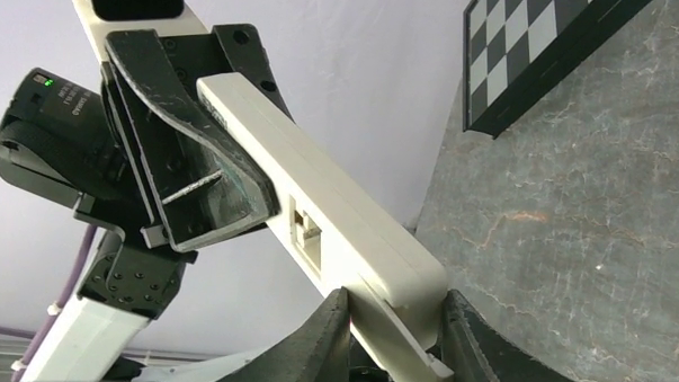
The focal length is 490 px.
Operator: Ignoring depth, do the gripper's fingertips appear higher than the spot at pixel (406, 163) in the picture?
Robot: no
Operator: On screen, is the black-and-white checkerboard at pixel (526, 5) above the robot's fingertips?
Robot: yes
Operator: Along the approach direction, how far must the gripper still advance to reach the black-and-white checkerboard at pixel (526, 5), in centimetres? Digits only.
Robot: 34.3
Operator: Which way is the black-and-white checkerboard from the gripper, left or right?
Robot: right
